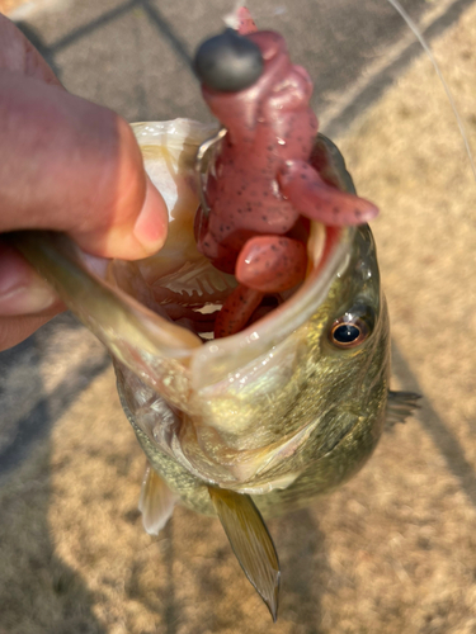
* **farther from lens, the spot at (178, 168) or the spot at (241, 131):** The spot at (178, 168)
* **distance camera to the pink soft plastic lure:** 193 mm
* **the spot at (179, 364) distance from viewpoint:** 197 mm
